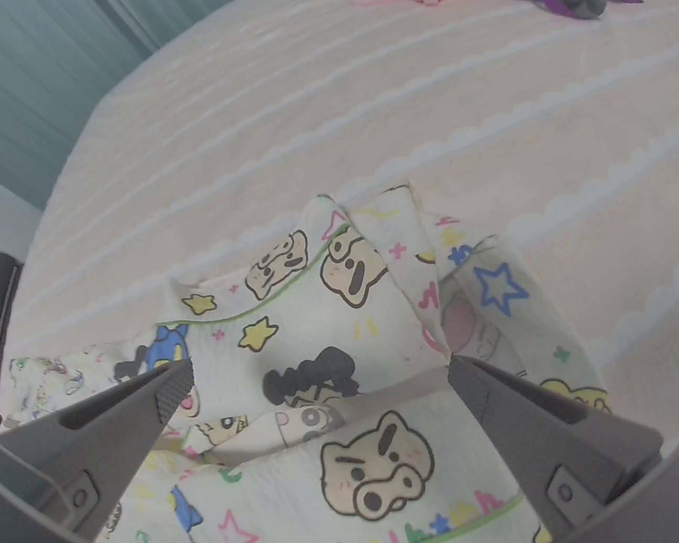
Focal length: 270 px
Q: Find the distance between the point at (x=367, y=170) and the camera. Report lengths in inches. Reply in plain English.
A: The point at (x=367, y=170) has a depth from the camera of 7.3 inches.
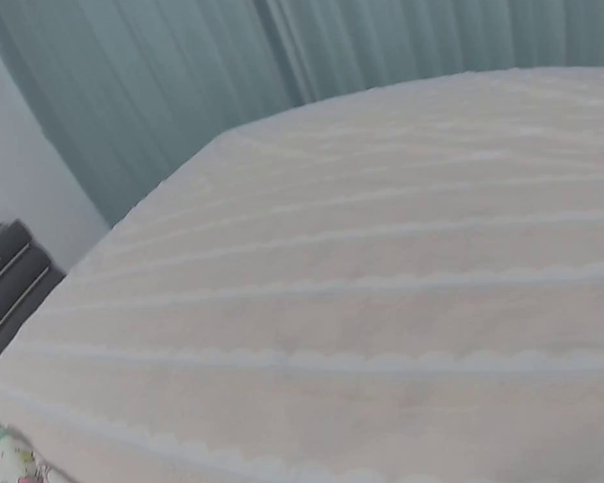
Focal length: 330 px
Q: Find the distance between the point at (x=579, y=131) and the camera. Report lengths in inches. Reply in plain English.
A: The point at (x=579, y=131) has a depth from the camera of 15.0 inches.
